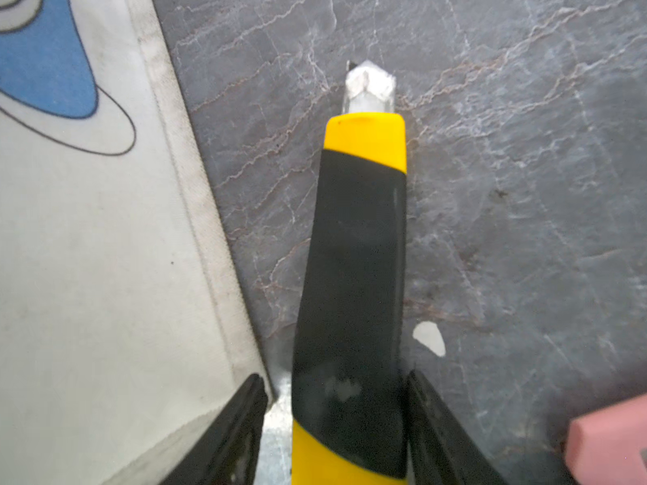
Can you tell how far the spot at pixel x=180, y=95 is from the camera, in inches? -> ~4.8 in
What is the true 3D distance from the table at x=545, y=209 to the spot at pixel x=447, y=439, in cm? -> ~7.1 cm
